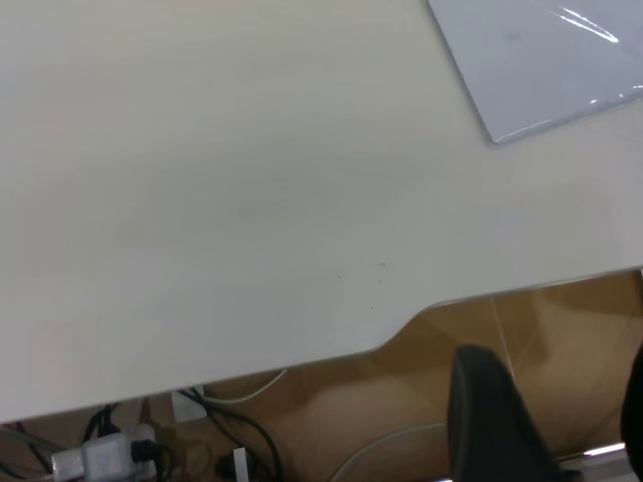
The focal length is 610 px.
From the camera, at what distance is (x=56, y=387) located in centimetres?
43.0

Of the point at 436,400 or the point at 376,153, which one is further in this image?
the point at 436,400

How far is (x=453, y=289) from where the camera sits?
1.510 ft

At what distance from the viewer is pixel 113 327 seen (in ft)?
1.451

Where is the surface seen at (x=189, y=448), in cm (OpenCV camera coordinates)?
(-27.0, 38.9, 120.3)

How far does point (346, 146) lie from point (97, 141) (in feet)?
0.631

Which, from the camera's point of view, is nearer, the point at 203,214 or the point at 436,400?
the point at 203,214

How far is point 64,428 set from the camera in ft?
4.061

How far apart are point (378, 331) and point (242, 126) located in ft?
0.635

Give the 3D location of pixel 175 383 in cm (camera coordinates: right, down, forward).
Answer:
(-10.7, 9.5, 43.3)

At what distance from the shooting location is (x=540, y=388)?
125.1 cm

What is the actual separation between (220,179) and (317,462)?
86.7 cm

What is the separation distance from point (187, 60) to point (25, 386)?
27.4 cm

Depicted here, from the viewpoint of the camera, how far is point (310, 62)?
0.504 m

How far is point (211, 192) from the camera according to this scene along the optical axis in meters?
0.472

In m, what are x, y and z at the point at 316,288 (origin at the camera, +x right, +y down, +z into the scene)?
(-0.008, 0.030, 0.456)

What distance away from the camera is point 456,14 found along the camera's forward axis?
51.9cm

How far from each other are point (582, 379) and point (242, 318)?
1015 millimetres

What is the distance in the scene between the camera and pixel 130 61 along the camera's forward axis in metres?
0.498

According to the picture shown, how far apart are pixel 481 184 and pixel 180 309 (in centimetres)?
24.9
